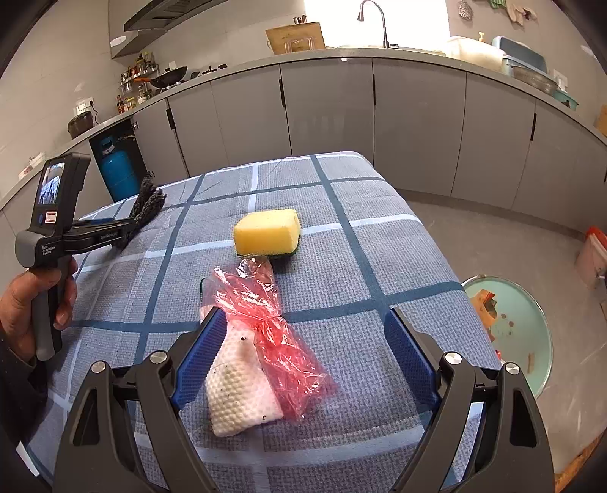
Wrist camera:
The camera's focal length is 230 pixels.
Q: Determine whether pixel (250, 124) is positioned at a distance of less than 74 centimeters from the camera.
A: no
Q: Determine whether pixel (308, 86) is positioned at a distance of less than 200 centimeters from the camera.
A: yes
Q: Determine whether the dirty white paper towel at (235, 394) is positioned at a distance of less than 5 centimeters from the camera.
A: no
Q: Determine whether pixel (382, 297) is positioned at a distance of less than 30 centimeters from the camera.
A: yes
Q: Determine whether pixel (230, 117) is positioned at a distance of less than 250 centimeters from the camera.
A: yes
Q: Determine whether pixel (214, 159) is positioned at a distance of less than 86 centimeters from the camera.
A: no
